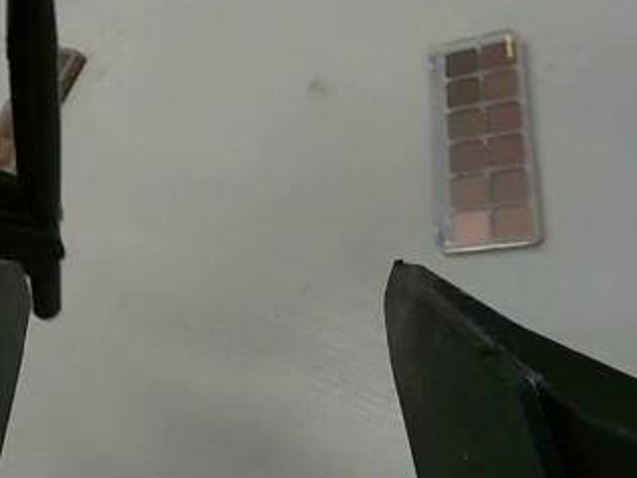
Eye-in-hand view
Between the point at <458, 337> and the point at <327, 245>, the one that lies farther from the camera is the point at <327, 245>.
The estimated depth of the point at <629, 259> from the camera is 16 inches.
The depth at the point at <148, 228> is 21 inches.
The vector from the point at <629, 259> to the point at <424, 65> has a length of 6 inches.
The estimated distance from the point at <410, 226> to the point at <458, 337> is 14 inches.
Going straight from the point at <148, 228> to the point at <192, 172> covers 2 inches.
The estimated depth of the point at <192, 172> from the camera is 21 inches.
The camera sees the point at <410, 226> at a depth of 18 inches.
